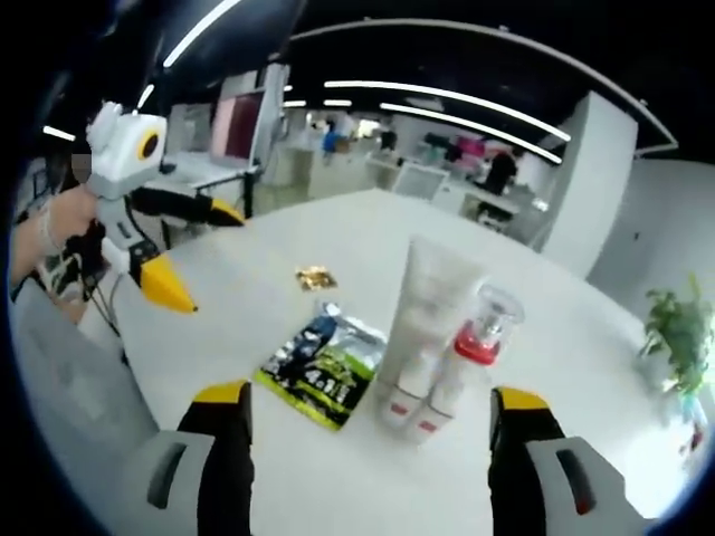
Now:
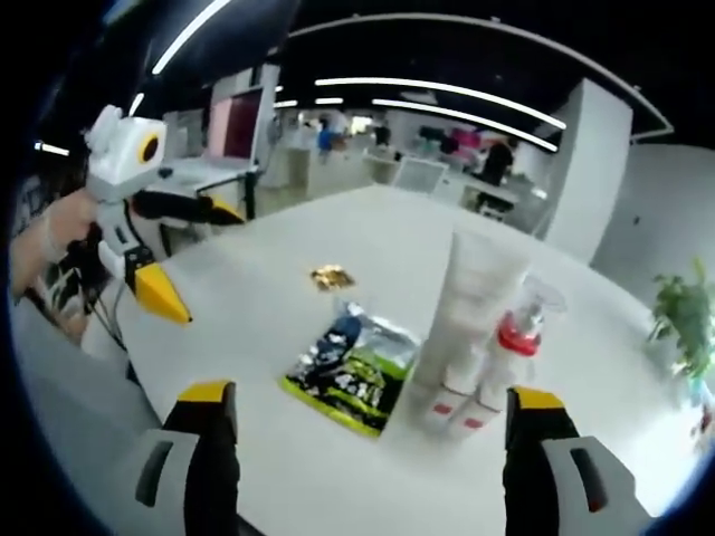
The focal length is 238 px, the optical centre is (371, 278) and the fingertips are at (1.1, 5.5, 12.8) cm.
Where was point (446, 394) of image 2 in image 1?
[401, 396]
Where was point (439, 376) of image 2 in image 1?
[396, 378]
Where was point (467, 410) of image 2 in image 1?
[421, 412]
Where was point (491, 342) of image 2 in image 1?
[447, 348]
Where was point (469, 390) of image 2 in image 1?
[422, 393]
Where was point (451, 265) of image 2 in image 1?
[408, 272]
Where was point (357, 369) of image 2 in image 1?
[327, 366]
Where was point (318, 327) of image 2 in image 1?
[296, 325]
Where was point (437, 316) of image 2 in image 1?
[396, 320]
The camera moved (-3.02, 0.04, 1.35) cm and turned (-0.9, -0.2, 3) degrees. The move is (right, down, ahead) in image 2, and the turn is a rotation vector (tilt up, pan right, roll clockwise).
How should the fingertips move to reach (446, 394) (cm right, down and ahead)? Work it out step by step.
Match in image 1: (401, 396)
Lens distortion: too large to triangulate
Depth by eye ≈ 16.7 cm
Right of the camera ≈ 6.0 cm
Down from the camera ≈ 9.3 cm
From the fingertips = (right, down, depth) - fingertips = (6.0, 9.3, 16.7) - (1.1, 5.5, 12.8) = (4.9, 3.8, 3.9) cm
Would the fingertips close on that exact spot? no
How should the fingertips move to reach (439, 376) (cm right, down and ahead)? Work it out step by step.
Match in image 1: (396, 378)
Lens distortion: too large to triangulate
Depth by eye ≈ 19.6 cm
Right of the camera ≈ 6.1 cm
Down from the camera ≈ 8.9 cm
From the fingertips = (right, down, depth) - fingertips = (6.1, 8.9, 19.6) - (1.1, 5.5, 12.8) = (5.0, 3.4, 6.8) cm
Would the fingertips close on that exact spot? no
